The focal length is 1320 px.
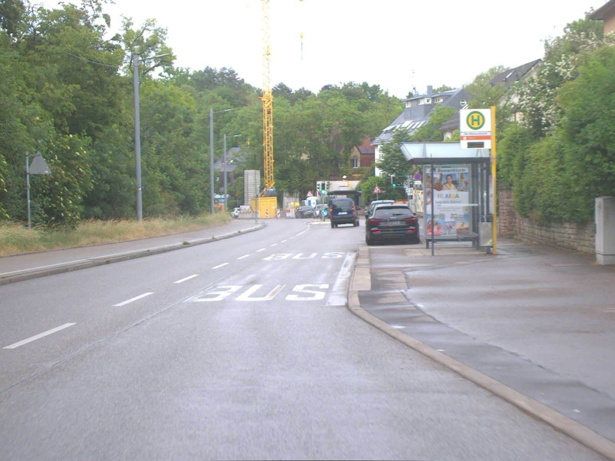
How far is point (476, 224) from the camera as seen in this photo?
36148 mm

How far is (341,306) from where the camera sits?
61.6ft

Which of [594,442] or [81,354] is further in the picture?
[81,354]

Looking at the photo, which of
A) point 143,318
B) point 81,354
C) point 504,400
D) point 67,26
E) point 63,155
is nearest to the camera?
point 504,400

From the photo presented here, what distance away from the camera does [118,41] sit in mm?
78590

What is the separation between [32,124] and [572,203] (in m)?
21.3

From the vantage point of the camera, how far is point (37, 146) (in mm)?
45709

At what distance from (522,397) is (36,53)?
2238 inches

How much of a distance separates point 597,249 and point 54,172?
2624cm

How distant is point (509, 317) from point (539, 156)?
71.1ft

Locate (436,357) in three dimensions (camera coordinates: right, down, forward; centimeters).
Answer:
(124, 121, 1264)

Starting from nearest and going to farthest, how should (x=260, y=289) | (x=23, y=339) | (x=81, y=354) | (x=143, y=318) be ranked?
(x=81, y=354), (x=23, y=339), (x=143, y=318), (x=260, y=289)

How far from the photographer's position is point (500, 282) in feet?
67.3

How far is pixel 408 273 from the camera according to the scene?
23.0m

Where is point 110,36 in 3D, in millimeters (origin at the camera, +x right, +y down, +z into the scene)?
(-10026, -9812, 66938)

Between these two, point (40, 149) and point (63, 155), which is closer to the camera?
point (40, 149)

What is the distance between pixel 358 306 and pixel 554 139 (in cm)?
1738

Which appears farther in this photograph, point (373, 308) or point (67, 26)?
point (67, 26)

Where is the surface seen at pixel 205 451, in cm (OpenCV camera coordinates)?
(-61, 133, 795)

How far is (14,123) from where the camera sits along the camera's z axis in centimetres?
4373

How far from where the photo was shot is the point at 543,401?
379 inches

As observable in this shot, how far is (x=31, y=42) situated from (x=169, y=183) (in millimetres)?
15288

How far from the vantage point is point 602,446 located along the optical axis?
796 centimetres
